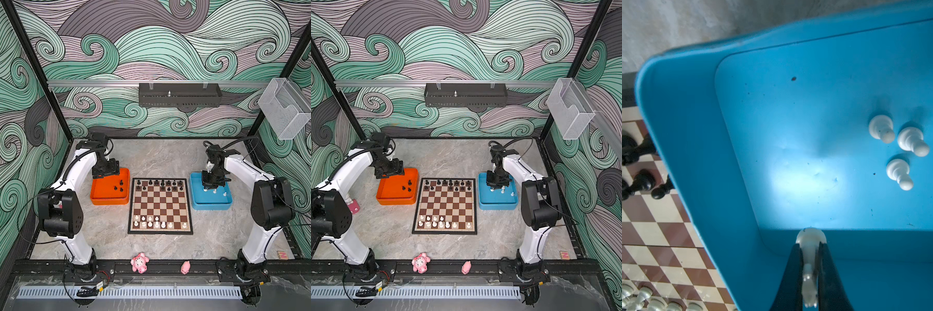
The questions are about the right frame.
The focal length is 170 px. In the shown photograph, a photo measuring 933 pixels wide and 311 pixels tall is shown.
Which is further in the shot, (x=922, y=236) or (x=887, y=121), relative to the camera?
(x=922, y=236)

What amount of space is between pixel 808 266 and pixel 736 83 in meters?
0.115

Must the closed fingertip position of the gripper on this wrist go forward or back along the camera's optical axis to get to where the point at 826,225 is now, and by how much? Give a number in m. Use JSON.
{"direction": "forward", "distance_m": 0.066}

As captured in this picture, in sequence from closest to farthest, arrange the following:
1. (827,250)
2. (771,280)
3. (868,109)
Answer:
(827,250), (868,109), (771,280)

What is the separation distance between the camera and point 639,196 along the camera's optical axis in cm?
18.9

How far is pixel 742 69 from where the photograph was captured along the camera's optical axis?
0.124m

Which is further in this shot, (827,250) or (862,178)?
(862,178)

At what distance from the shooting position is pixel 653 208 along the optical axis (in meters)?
0.191

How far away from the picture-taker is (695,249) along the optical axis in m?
0.202

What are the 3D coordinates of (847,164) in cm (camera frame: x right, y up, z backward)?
(5.6, -0.7, -12.9)

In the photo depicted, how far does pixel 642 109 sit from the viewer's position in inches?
3.42

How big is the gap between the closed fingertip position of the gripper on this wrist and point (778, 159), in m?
0.071

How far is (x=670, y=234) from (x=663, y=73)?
16.7 centimetres

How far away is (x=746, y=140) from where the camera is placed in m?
0.146

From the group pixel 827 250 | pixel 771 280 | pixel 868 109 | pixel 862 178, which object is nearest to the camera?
pixel 827 250

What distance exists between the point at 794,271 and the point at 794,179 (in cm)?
8.0

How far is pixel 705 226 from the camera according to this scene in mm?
117

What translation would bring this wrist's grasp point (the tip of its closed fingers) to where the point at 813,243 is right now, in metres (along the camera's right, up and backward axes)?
(0.003, 0.004, 0.000)

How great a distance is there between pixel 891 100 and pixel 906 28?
3.8 cm

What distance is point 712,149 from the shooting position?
129mm

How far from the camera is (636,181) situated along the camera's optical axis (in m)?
0.170

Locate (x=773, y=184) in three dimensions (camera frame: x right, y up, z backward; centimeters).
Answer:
(-0.2, -2.3, -15.6)

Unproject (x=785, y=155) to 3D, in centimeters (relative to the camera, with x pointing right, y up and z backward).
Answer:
(0.8, 0.0, -14.1)

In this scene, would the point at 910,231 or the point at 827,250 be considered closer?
the point at 827,250

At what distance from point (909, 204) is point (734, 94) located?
15.8 cm

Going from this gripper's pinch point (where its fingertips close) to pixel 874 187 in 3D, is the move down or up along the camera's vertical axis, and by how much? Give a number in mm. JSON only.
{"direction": "up", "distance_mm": 25}

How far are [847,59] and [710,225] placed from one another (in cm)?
13.1
